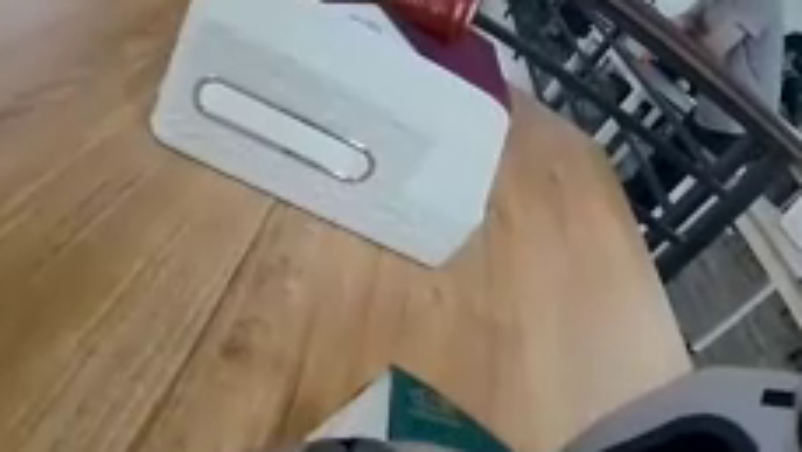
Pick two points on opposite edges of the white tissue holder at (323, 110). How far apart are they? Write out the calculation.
Actual span ≈ 24.1 cm
Opposite edges: (178, 36), (490, 179)
Span in the image = √((490 − 178)² + (179 − 36)²) = 343 px
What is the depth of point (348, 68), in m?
0.340
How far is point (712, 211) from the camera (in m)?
1.246
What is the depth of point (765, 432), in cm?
14.6
